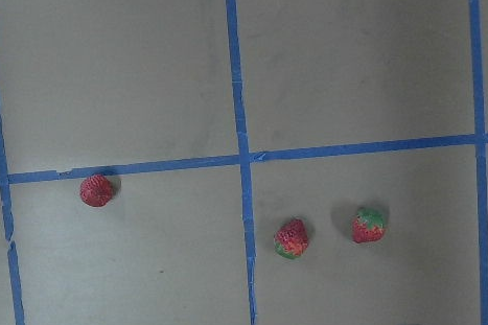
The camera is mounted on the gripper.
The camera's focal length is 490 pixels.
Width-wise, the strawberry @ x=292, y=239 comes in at 3.6 cm.
